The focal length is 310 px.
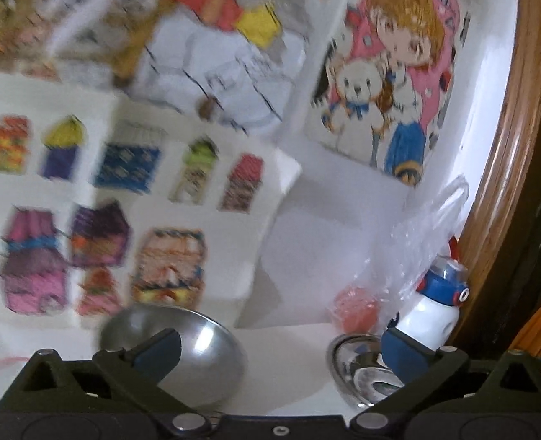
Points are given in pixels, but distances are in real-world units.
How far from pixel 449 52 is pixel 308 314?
48.0 centimetres

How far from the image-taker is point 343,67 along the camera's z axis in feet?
1.070

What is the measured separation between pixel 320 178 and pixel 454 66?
33.5 cm

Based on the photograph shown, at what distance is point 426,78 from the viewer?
39.3cm

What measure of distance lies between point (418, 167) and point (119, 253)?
1.427ft

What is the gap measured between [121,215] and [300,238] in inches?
8.41

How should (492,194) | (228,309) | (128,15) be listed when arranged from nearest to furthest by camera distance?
(128,15) → (228,309) → (492,194)

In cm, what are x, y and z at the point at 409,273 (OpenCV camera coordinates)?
(17.5, 6.4, 36.1)

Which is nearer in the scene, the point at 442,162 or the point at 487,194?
the point at 487,194

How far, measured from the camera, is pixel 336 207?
397mm

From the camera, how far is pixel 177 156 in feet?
0.905

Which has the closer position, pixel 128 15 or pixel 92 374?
pixel 92 374

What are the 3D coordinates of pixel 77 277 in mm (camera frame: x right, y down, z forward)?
(-188, 50, 259)

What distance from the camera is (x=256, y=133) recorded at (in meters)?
0.307

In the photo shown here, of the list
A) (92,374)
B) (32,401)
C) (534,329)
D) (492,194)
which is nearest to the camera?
(32,401)

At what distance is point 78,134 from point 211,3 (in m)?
0.164

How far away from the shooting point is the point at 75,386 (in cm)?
6.1

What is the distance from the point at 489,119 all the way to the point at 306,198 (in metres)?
0.398

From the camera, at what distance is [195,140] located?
27.8cm

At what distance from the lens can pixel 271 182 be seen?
332mm

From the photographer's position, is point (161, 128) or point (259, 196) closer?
point (161, 128)

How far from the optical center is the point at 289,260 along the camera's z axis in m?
0.389

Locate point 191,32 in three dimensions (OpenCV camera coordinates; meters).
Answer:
(-0.071, -0.169, 0.238)
